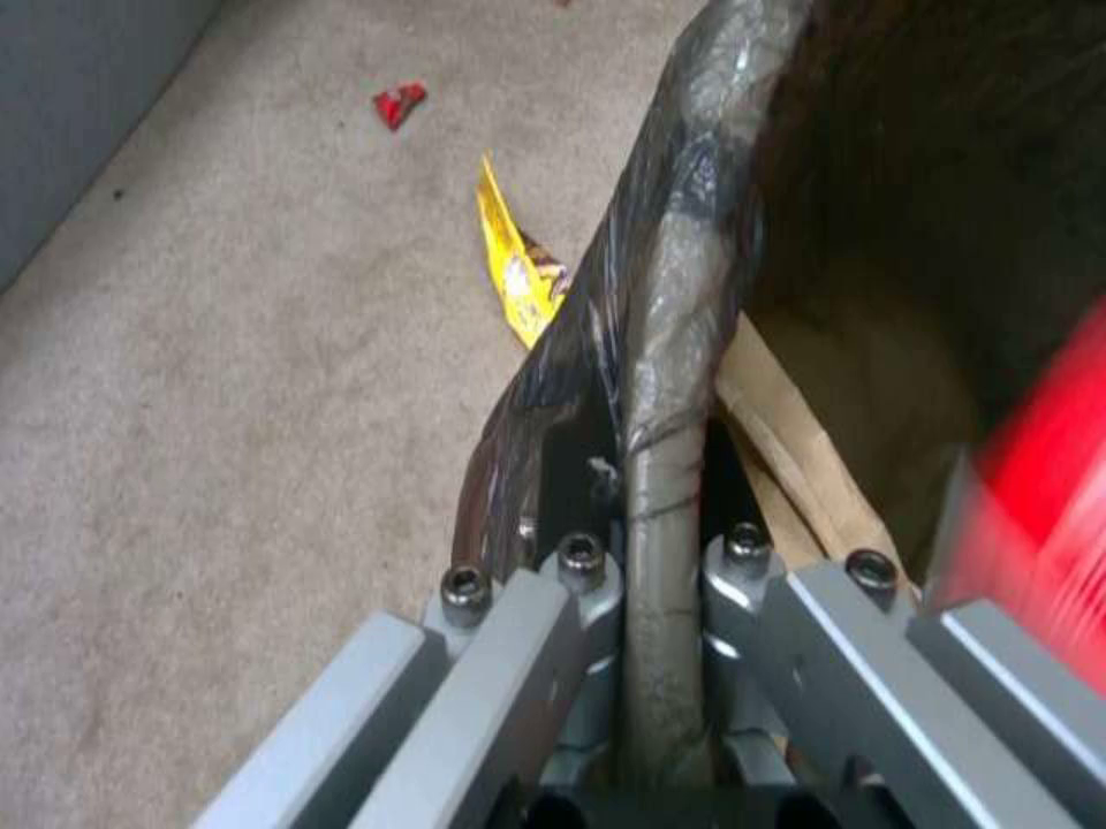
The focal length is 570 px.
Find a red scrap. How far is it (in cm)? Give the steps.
Pixel: (398, 101)
Endpoints: (381, 116), (414, 83)
Span in the image = sqrt((414 - 381)**2 + (116 - 83)**2) = 47 px
Actual span ~ 6.0 cm
Depth = focal length * actual span / span in the image = 570 * 6.0 / 47 = 72.8 cm
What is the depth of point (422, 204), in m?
0.61
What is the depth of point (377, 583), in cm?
40.8
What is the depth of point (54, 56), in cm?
54.1
